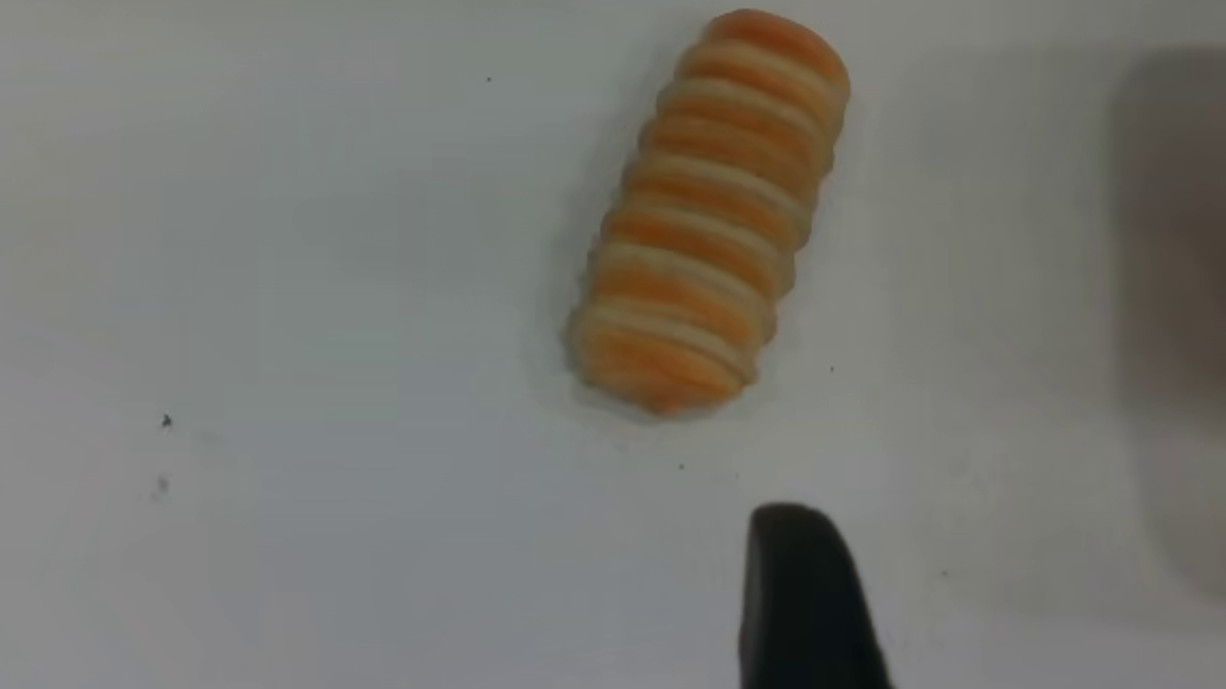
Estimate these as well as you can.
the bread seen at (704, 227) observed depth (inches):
15
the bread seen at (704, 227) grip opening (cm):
6
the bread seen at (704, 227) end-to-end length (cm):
13
